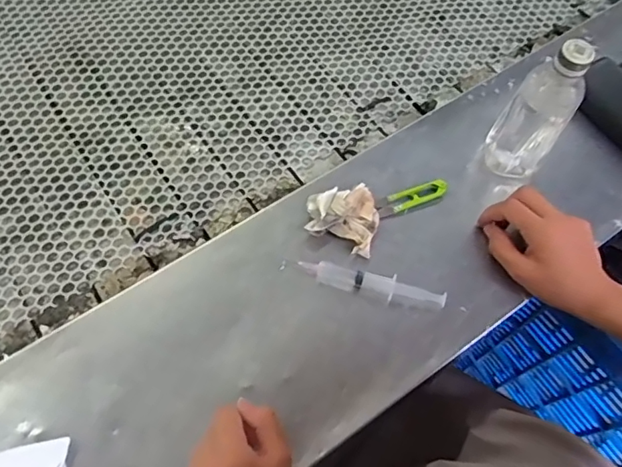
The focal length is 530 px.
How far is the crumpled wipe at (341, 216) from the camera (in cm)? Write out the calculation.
Opposite edges: (304, 226), (378, 226)
True span ≈ 8.0 cm
Apparent span = 378 - 304 = 74 px
Depth = focal length * true span / apparent span = 530 * 8.0 / 74 = 57.3 cm
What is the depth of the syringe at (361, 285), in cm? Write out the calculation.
Opposite edges: (295, 264), (446, 294)
True span ≈ 16.0 cm
Apparent span = sqrt((446 - 295)^2 + (294 - 264)^2) = 154 px
Depth = focal length * true span / apparent span = 530 * 16.0 / 154 = 55.1 cm
